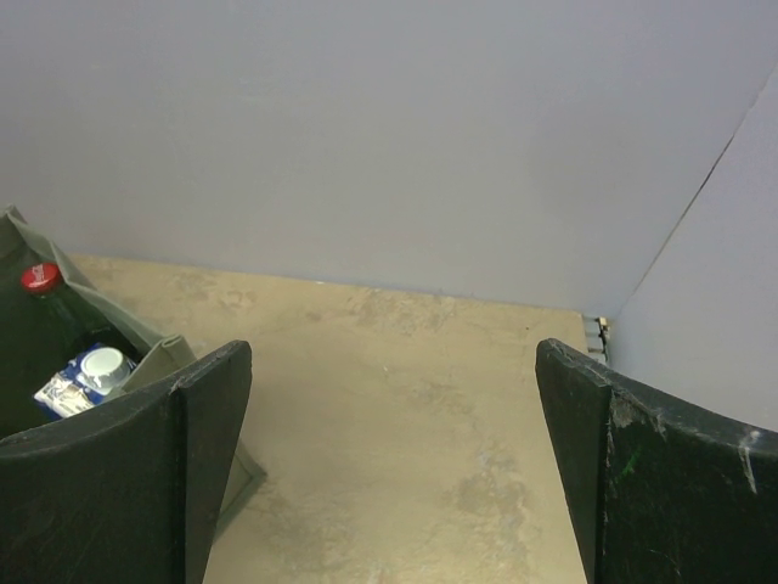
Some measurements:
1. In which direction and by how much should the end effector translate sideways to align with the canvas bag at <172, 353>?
14.4 centimetres to the left, more or less.
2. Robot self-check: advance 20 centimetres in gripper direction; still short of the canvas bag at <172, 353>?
No.
